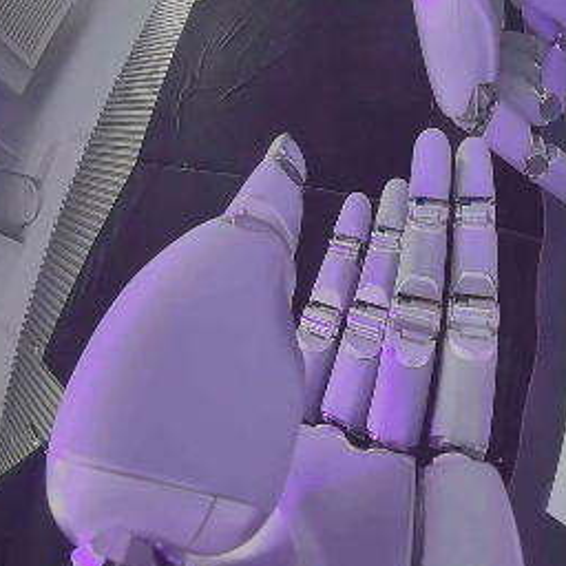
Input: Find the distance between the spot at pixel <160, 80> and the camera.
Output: 1091 mm
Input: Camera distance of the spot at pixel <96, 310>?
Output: 932 mm
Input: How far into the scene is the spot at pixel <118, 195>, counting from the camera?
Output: 1030 mm
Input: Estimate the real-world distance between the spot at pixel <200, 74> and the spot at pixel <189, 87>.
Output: 61 mm
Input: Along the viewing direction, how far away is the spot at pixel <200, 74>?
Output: 1009 mm
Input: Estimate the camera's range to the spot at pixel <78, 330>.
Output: 939 mm
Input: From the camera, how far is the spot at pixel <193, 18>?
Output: 1114 mm
